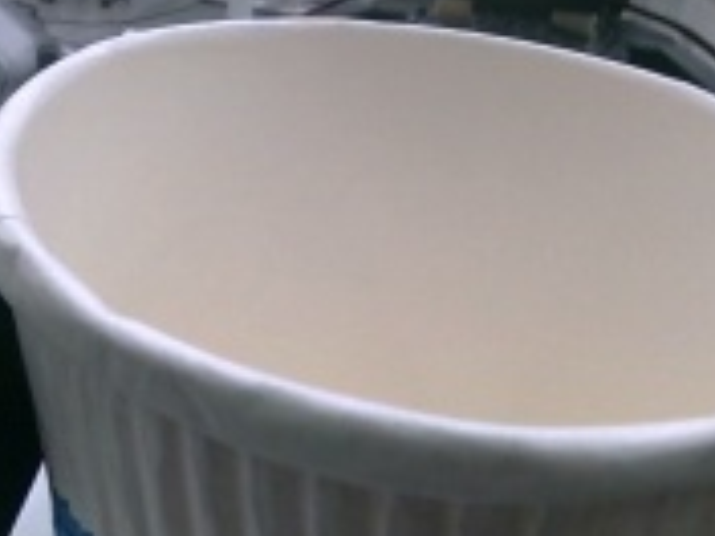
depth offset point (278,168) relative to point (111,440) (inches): 1.3
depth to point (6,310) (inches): 3.1
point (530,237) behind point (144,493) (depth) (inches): 1.2
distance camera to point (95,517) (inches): 2.8
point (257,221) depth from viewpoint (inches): 3.9
